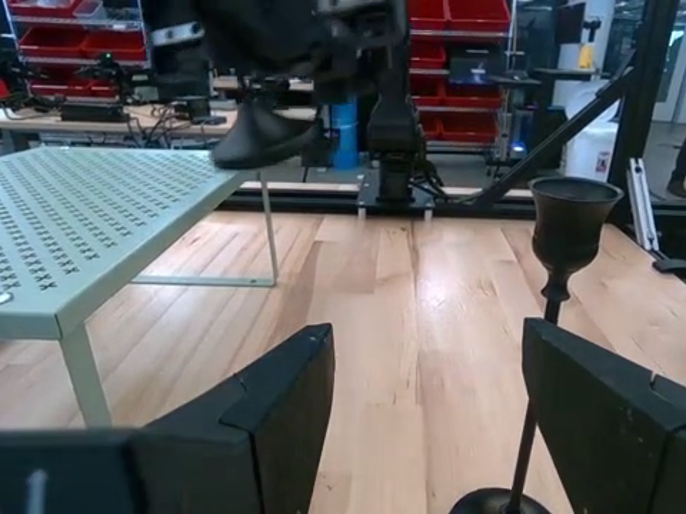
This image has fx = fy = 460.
From where the camera is, is the point at x=29, y=160 the more distant one compared to the point at x=23, y=313?
Answer:
Yes
Along the viewing direction, how far away is the point at x=576, y=489 (cm)?
Answer:
About 7.9 cm.
I want the one farther from the camera, the point at x=75, y=247 or the point at x=243, y=197.
Answer:
Probably the point at x=243, y=197.
From where the camera sits, does the point at x=458, y=167 lie nearer than the point at x=170, y=300?
Answer:
No
